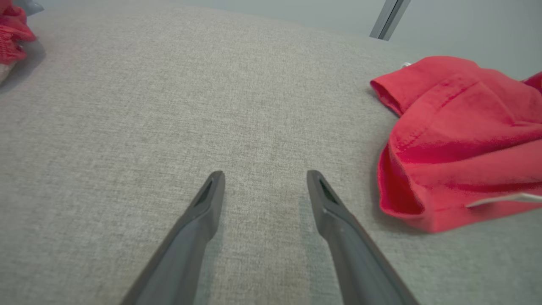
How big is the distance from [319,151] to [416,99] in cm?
10.1

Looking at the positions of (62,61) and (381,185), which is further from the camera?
(62,61)

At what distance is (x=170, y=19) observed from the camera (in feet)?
0.81

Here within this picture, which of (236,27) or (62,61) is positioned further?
(236,27)

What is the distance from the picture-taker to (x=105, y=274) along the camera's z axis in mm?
87

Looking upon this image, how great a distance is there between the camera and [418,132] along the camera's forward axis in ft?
0.45

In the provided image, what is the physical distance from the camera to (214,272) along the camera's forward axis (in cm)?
9.3

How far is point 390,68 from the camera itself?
0.764 ft

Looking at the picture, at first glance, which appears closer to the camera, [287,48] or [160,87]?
[160,87]

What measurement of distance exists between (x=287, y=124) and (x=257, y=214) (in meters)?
0.07

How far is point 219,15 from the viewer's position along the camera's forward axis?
27.8 centimetres

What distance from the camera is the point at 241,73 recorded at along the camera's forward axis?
7.18 inches

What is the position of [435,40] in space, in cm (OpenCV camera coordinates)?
(46.9, -30.2, 57.1)

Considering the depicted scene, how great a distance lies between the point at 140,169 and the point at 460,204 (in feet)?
0.61

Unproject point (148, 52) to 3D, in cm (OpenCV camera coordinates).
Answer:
(-11.0, -8.6, 18.7)

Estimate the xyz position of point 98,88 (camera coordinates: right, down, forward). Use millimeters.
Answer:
(-126, -43, 150)

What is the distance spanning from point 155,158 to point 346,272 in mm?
111

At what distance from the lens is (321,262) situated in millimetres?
101

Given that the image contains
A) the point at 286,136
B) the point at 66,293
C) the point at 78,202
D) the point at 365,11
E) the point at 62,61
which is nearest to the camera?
the point at 66,293

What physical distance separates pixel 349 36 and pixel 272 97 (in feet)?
0.68

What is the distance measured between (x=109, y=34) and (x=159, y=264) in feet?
0.81

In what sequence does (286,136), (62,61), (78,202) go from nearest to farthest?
(78,202), (286,136), (62,61)

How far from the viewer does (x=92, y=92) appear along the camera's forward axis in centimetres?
14.6
